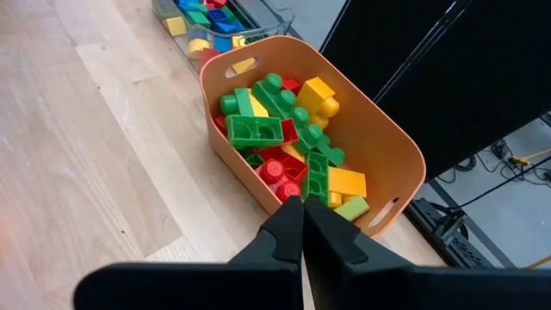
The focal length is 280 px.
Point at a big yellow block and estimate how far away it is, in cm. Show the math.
Pixel: (316, 100)
Edge pixels: (302, 87), (331, 116)
Apparent span = sqrt((331 - 302)^2 + (116 - 87)^2) = 41 px
Real span ≈ 5.8 cm
Distance = focal length * real span / apparent span = 280 * 5.8 / 41 = 39.6 cm
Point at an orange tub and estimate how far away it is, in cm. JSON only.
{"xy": [383, 153], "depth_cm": 38.7}
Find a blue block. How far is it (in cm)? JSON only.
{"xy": [220, 43], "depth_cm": 48.7}
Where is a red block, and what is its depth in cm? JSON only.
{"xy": [291, 85], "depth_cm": 42.5}
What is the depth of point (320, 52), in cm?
180.5
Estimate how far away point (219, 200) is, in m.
0.374
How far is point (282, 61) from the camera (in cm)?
42.1
